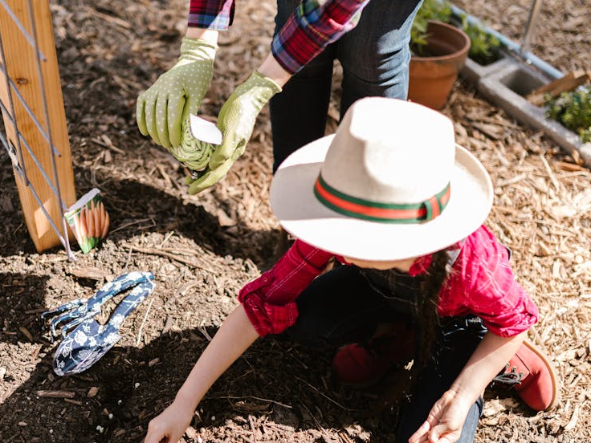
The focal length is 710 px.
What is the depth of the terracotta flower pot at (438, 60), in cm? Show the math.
Edges: (454, 26), (418, 103)
True span ≈ 36.3 cm
Span in the image = √((454 - 418)² + (103 - 26)²) = 85 px
Depth = focal length × true span / span in the image = 710 × 36.3 / 85 = 303.2 cm
